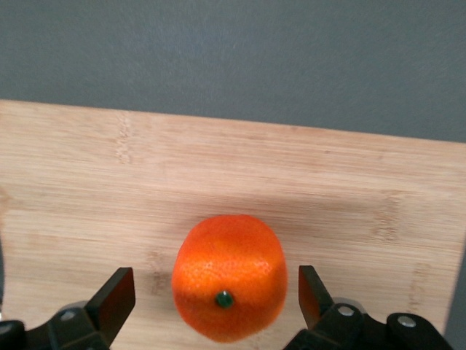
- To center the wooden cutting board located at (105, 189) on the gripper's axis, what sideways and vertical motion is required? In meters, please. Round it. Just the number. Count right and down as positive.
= (-0.08, -0.05)
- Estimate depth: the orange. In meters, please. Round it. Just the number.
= 0.14
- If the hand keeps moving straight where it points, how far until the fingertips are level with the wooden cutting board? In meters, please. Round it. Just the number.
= 0.03
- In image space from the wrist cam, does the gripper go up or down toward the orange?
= up
